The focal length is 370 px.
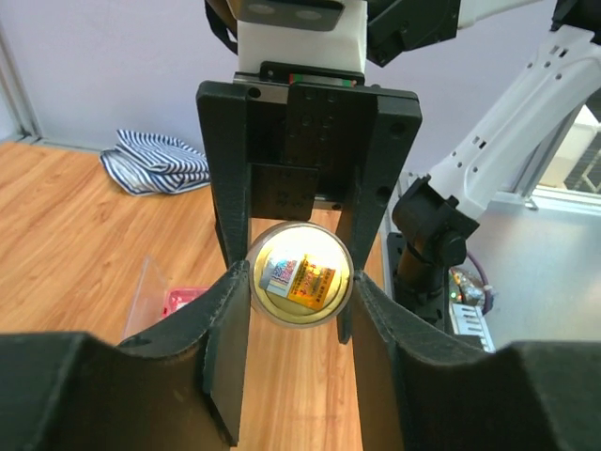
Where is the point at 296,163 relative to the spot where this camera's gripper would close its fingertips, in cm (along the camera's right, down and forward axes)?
(-0.5, -5.3, 4.6)

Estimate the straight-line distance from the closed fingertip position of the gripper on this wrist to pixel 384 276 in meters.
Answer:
0.383

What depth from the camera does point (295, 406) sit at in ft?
1.185

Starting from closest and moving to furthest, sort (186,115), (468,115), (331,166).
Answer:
(331,166)
(468,115)
(186,115)

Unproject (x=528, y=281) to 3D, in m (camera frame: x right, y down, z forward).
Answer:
(0.330, 0.078, 0.540)

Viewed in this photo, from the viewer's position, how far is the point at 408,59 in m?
0.617

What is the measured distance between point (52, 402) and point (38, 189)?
69.5 centimetres

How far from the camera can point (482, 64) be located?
61.0 cm

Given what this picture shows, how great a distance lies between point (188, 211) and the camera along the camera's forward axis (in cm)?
58.1

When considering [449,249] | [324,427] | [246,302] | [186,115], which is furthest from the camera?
[186,115]

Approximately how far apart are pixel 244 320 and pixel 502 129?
374 mm

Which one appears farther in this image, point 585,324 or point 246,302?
point 585,324

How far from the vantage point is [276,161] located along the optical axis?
198 millimetres

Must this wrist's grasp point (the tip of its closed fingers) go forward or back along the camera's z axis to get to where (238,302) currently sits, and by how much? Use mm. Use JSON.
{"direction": "back", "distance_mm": 48}

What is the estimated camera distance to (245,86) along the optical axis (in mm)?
157

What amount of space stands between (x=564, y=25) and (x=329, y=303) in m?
0.383

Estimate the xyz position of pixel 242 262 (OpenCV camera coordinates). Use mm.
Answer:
(-24, 13, 138)

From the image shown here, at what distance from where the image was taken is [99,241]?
50.9 centimetres

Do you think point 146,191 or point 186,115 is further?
point 186,115

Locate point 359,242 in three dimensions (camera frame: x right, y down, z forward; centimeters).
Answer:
(2.7, 0.7, 18.6)

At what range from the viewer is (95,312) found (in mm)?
420

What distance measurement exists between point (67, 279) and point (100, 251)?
0.057 meters

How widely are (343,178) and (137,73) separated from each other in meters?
0.634

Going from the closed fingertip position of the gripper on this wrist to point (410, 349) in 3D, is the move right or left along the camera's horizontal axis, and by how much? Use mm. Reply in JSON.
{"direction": "right", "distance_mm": 20}

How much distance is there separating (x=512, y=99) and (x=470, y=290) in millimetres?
256

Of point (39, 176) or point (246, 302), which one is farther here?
point (39, 176)

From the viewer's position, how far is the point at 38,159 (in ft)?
2.135
